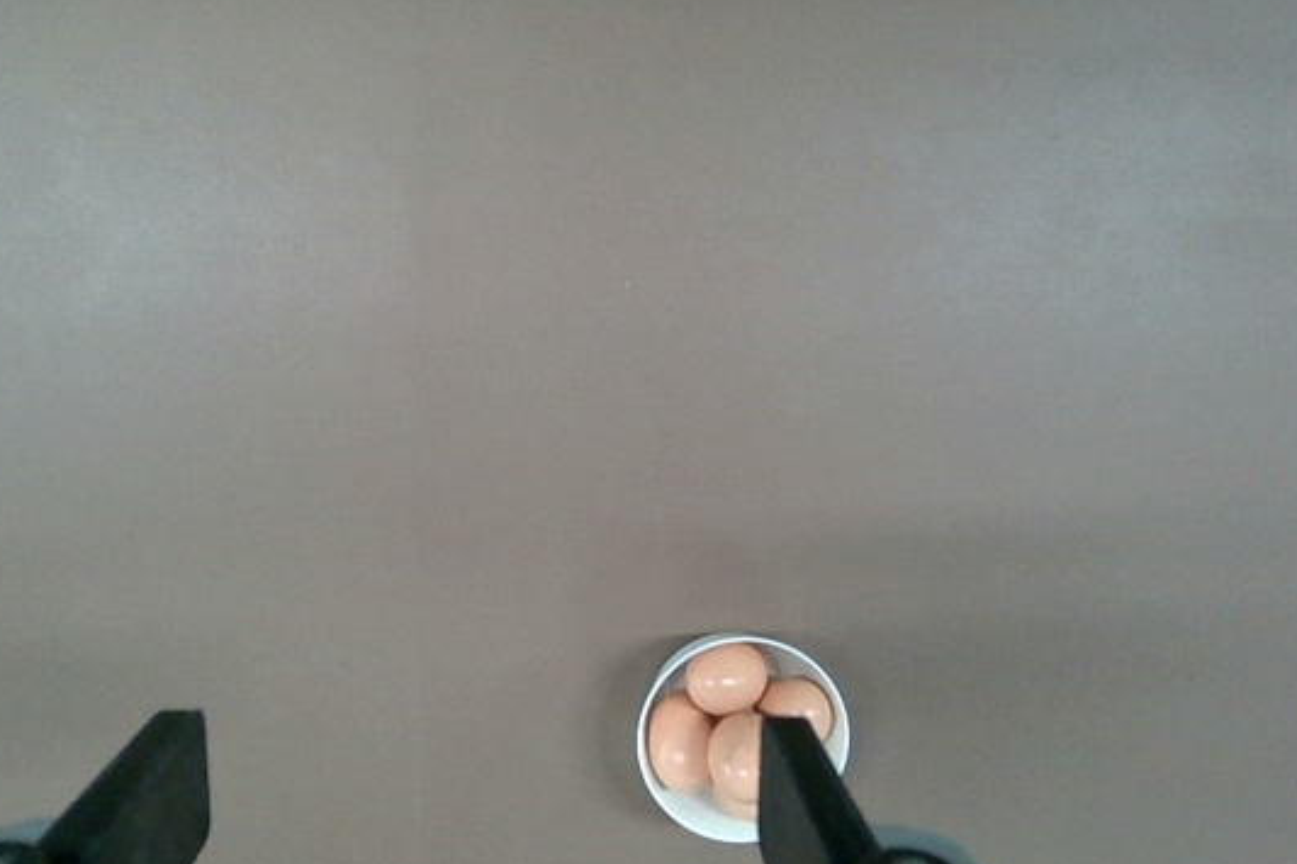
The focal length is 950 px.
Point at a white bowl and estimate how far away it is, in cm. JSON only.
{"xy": [697, 814], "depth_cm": 52.8}
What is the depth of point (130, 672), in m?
0.566
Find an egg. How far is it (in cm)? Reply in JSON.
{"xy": [728, 675], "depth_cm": 51.8}
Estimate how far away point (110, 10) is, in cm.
53.9
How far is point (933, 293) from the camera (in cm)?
55.0
